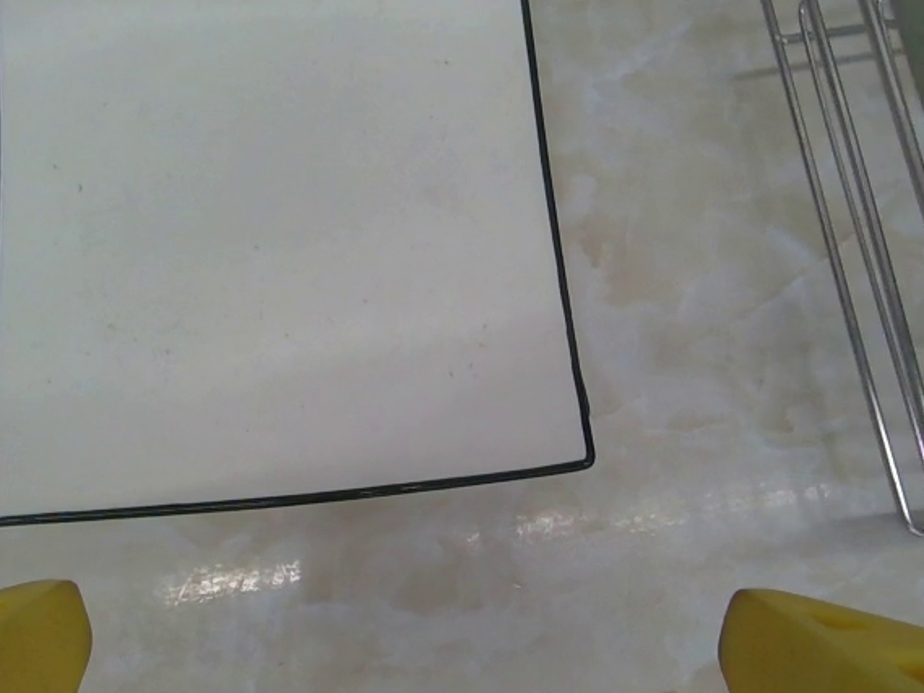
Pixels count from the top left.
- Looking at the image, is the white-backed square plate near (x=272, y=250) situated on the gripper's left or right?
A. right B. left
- B.
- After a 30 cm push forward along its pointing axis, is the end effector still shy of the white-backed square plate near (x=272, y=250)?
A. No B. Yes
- A.
